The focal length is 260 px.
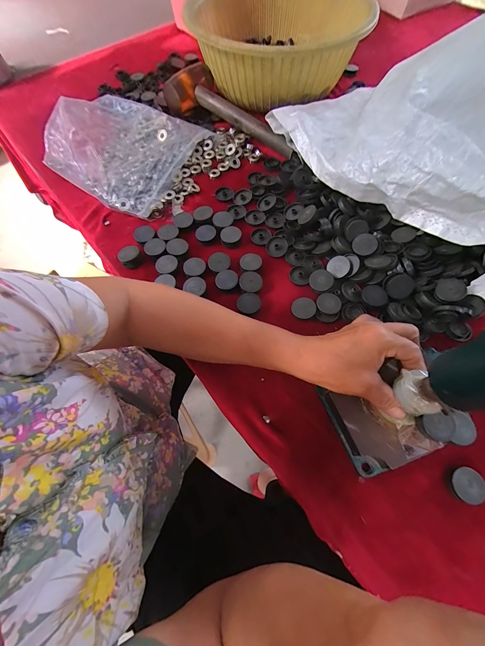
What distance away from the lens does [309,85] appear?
48.2 cm

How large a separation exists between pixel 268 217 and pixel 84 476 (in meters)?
0.41

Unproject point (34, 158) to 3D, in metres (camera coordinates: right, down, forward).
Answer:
(-0.409, -0.323, 0.506)

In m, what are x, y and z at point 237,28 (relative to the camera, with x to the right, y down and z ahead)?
(-0.012, -0.659, 0.577)

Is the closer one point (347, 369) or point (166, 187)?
point (347, 369)

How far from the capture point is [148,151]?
0.47 meters

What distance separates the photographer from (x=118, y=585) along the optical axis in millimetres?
220

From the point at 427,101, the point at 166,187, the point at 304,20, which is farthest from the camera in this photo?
the point at 304,20

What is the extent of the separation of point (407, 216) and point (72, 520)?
48.6cm

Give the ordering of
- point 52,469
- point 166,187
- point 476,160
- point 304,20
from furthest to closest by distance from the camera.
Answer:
point 304,20 → point 166,187 → point 476,160 → point 52,469

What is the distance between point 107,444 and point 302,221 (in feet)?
1.27

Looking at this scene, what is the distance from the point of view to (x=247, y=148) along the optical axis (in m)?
0.49

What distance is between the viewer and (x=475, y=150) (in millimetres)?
289

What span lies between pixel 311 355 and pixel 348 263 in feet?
0.60

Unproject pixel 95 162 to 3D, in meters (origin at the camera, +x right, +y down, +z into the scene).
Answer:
(-0.268, -0.293, 0.469)

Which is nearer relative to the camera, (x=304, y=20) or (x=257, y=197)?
(x=257, y=197)

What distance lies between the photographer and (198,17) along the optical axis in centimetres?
51.8

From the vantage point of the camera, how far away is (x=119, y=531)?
231 millimetres

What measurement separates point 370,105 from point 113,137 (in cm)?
46.1

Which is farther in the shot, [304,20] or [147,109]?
[304,20]

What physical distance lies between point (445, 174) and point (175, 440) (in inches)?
19.44

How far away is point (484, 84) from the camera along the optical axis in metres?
0.31

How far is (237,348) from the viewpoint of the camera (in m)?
0.26
